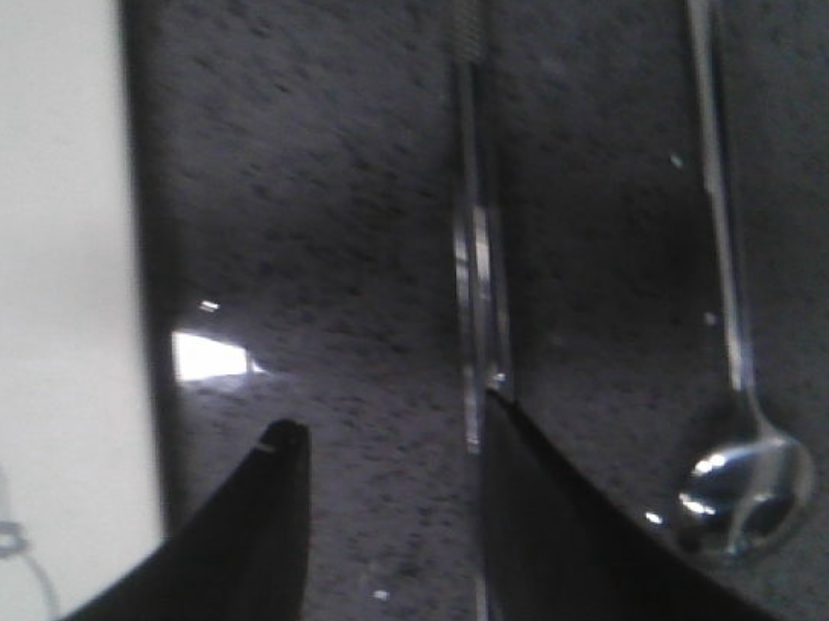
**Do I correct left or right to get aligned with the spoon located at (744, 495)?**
Right!

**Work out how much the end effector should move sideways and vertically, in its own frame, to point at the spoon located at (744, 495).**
Shift 9.1 centimeters right and 5.5 centimeters down.

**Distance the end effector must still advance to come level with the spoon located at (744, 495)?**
Still 6.8 centimeters.

